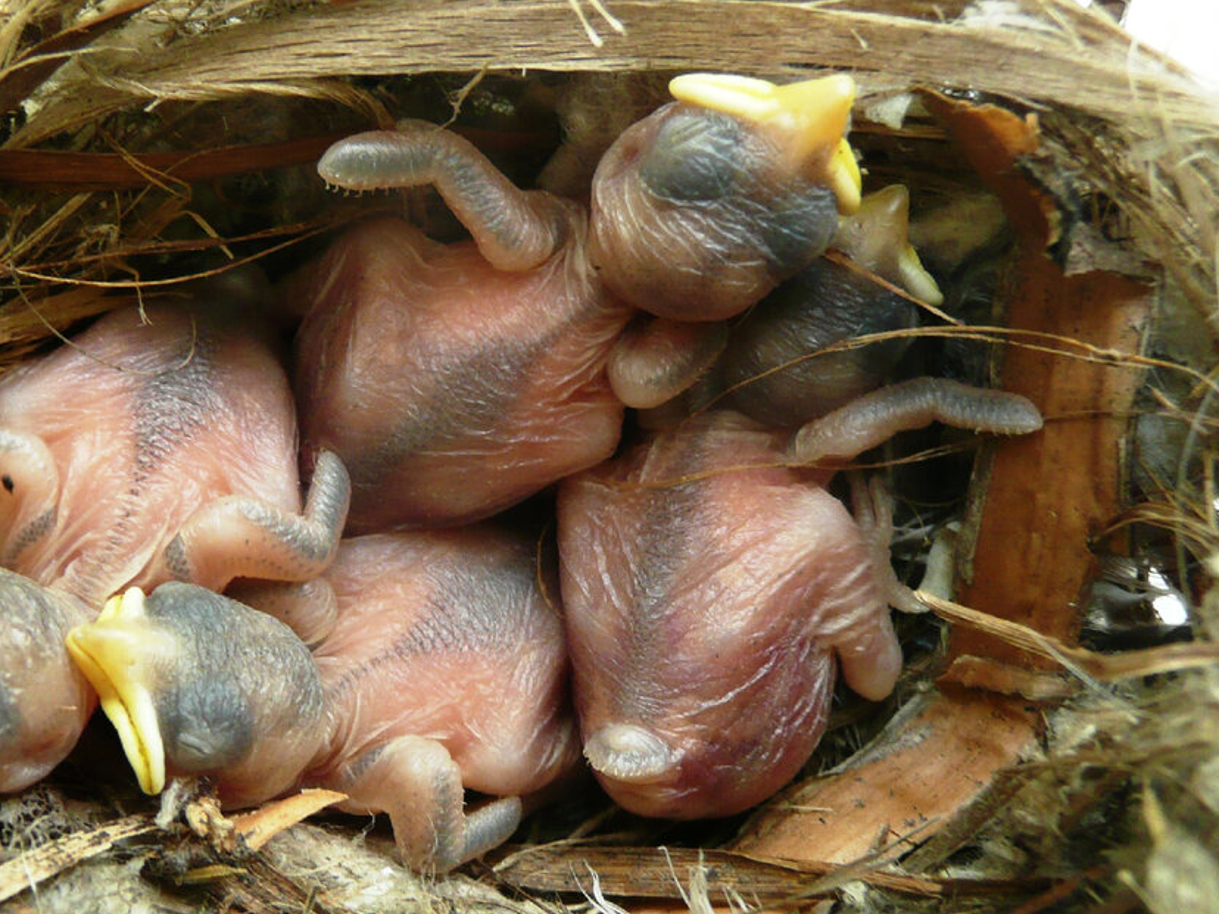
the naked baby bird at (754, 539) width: 1.8 centimetres
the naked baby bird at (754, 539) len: 3.6 centimetres
